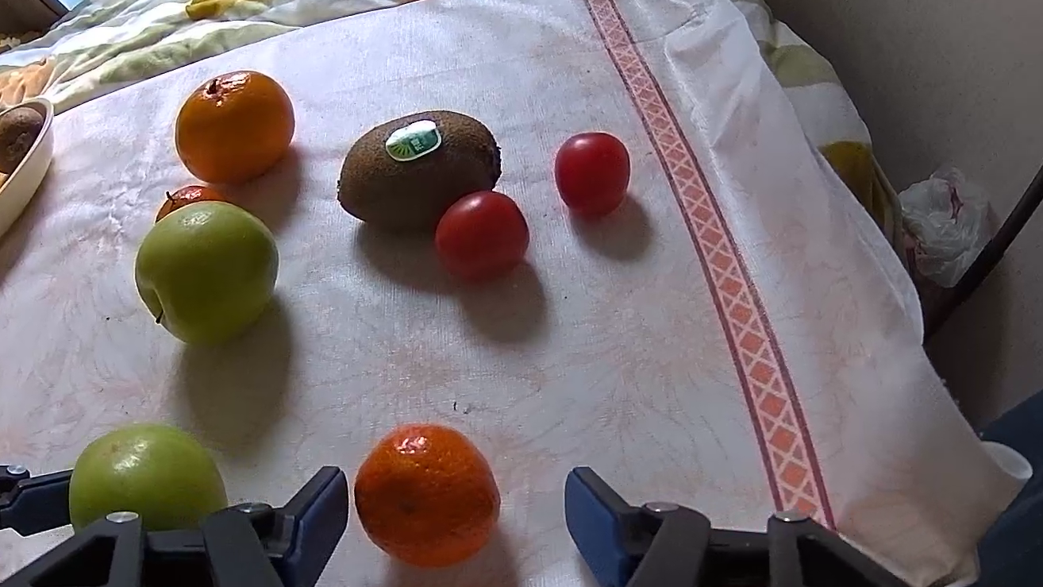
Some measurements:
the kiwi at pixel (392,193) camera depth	216mm
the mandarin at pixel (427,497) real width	38mm
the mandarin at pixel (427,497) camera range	143mm
